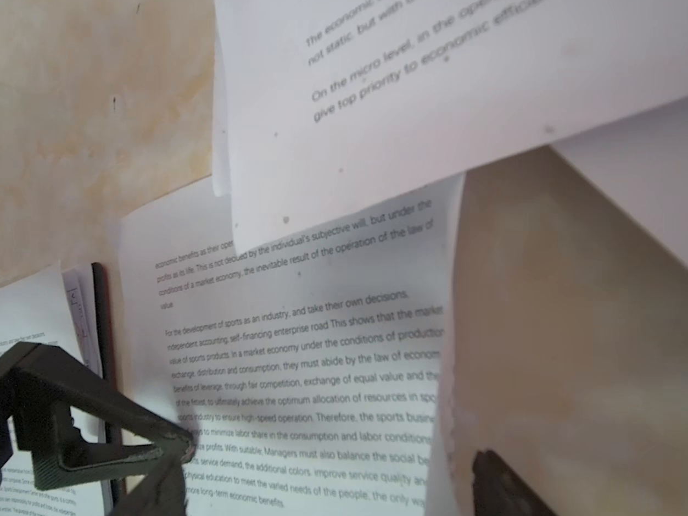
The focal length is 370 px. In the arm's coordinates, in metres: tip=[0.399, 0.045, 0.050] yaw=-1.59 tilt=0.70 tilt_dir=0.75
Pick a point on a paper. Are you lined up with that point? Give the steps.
Paper: pixel (287, 340)
Going straight down, the gripper lands at: (378, 420)
Offset right in the picture ≈ -0.038 m
Offset up in the picture ≈ 0.023 m
Picture right, in the arm's axes = (cos(yaw), sin(yaw)) = (cos(-1.59), sin(-1.59)) = (-0.019, -1.000)
Picture up, in the arm's axes = (-sin(yaw), cos(yaw)) = (1.000, -0.019)
Move = offset right · picture right + offset up · picture up = -0.038 · (-0.019, -1.000) + 0.023 · (1.000, -0.019) = (0.024, 0.038) m
New position = tip + move = (0.399, 0.045) + (0.024, 0.038) = (0.423, 0.083) m
Distance to move = √(0.024² + 0.038²) = 0.045 m
Lined up (within 0.02 m)? 0.045 ≥ 0.02, so no
